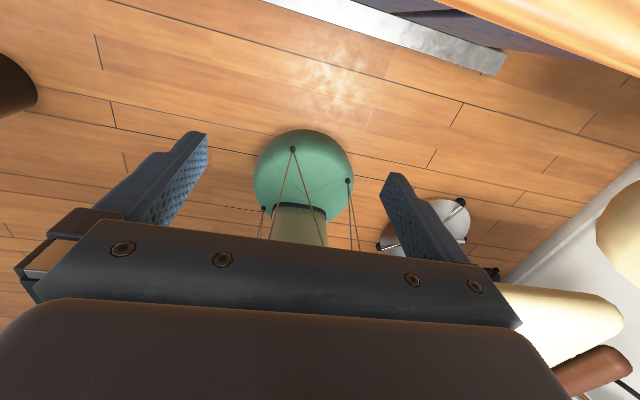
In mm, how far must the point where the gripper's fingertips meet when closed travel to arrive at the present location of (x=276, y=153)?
997

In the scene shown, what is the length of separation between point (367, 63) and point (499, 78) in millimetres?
653

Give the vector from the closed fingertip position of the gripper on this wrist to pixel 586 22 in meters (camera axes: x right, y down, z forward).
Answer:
(0.275, -0.156, 0.089)

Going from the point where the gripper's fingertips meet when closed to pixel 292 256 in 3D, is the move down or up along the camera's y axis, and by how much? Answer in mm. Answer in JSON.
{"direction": "down", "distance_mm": 35}

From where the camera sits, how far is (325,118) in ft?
4.010

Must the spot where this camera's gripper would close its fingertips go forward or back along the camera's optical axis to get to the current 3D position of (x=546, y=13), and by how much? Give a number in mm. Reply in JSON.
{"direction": "forward", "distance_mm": 84}

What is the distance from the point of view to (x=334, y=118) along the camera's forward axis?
122.5 centimetres

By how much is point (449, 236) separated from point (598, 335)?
1.431m

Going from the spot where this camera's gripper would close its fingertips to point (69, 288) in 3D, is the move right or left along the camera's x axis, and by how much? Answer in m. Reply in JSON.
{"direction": "left", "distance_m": 0.035}

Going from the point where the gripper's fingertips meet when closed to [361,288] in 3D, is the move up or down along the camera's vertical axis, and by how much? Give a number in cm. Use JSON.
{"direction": "down", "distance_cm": 4.2}

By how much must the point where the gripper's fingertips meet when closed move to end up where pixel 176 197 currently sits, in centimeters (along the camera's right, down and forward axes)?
(-5.0, 1.9, -4.8)

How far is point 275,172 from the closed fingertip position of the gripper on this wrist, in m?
1.015

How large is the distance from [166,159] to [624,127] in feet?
7.265

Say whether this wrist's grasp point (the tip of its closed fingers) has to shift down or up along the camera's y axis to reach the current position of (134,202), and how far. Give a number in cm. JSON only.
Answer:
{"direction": "down", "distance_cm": 2.1}

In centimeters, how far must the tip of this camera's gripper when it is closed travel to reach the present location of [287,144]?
100.3

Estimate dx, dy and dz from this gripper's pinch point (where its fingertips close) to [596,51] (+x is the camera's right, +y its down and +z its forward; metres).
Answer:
(0.319, -0.145, 0.119)

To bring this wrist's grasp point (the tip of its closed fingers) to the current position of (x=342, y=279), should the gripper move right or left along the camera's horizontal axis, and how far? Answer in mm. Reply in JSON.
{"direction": "right", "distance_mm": 17}

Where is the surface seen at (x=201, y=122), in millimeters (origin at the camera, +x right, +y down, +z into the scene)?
(-583, -381, 1194)

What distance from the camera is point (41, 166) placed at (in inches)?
50.19

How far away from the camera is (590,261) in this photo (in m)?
1.679
